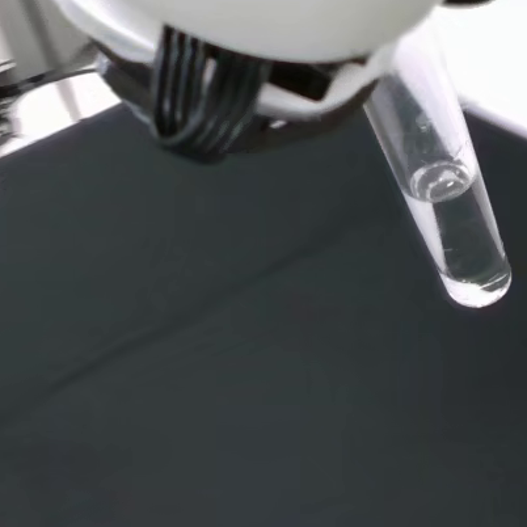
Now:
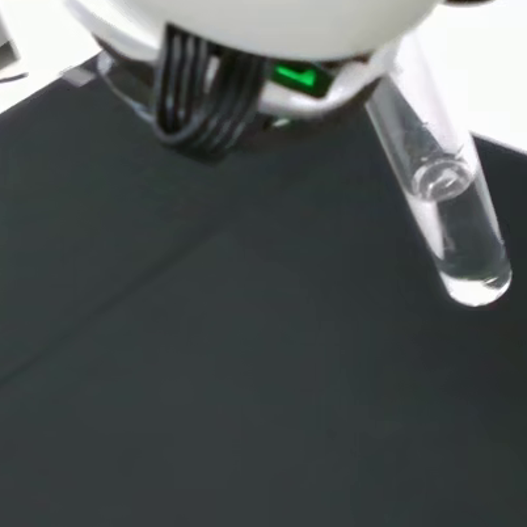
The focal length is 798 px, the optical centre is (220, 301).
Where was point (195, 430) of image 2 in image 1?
[311, 422]
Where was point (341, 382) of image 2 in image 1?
[464, 396]
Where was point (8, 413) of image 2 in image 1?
[125, 379]
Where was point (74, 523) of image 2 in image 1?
[185, 492]
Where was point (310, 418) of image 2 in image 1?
[429, 427]
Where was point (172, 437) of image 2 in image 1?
[287, 424]
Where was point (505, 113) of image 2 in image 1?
out of view
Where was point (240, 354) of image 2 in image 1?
[360, 355]
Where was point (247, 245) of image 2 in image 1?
[373, 251]
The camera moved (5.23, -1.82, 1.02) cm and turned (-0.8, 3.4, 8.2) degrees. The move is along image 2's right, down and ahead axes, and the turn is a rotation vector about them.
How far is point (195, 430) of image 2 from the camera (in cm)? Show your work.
Match in image 1: (311, 422)
Lens distortion: small
With the camera's turn undone = (311, 422) rotated by (0.8, -3.4, -8.2) degrees = (279, 399)
Shift in x = 279 - 195 = 84 px
Pixels from centre = 279 - 220 = 59 px
Depth = (focal length * move right - pixels from centre * move ahead) / shift = (798 * 5.23 - 59 * 1.02) / 84 = (4173.54 - 60.18) / 84 = 4113.36 / 84 = 49.0 cm
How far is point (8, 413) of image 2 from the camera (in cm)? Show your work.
Match in image 1: (125, 379)
Lens distortion: small
With the camera's turn undone = (125, 379) rotated by (0.8, -3.4, -8.2) degrees = (88, 385)
Shift in x = 88 - 8 = 80 px
Pixels from centre = 88 - 220 = -132 px
Depth = (focal length * move right - pixels from centre * move ahead) / shift = (798 * 5.23 - (-132) * 1.02) / 80 = (4173.54 - (-134.64)) / 80 = 4308.18 / 80 = 53.9 cm
